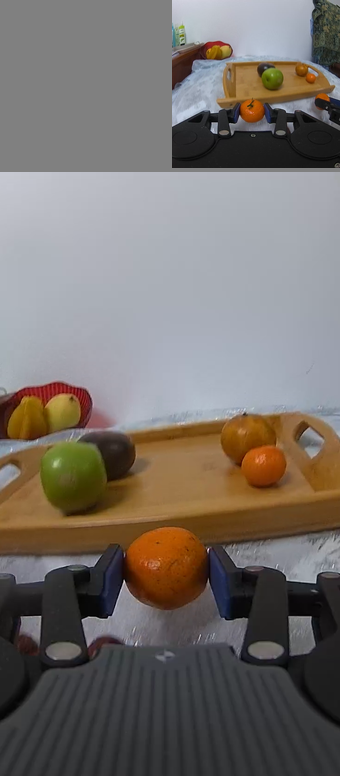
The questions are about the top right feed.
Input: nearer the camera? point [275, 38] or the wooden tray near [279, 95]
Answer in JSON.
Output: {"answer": "wooden tray near [279, 95]"}
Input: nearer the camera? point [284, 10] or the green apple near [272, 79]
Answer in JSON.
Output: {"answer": "green apple near [272, 79]"}
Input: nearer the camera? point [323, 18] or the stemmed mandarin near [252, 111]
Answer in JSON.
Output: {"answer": "stemmed mandarin near [252, 111]"}
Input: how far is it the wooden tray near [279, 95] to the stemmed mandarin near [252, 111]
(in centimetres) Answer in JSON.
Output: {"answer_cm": 11.6}
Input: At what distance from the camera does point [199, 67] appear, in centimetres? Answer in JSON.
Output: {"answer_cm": 40.8}
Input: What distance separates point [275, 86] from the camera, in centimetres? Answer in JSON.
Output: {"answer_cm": 25.0}
